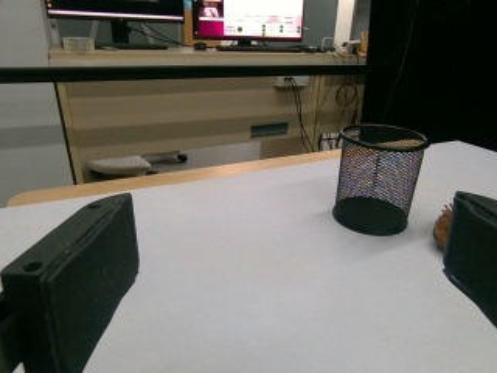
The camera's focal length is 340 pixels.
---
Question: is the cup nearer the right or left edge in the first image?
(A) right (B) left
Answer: (A) right

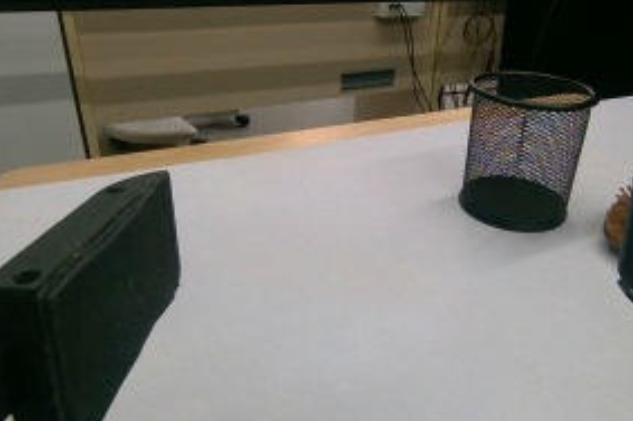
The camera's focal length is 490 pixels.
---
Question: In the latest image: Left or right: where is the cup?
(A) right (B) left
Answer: (A) right

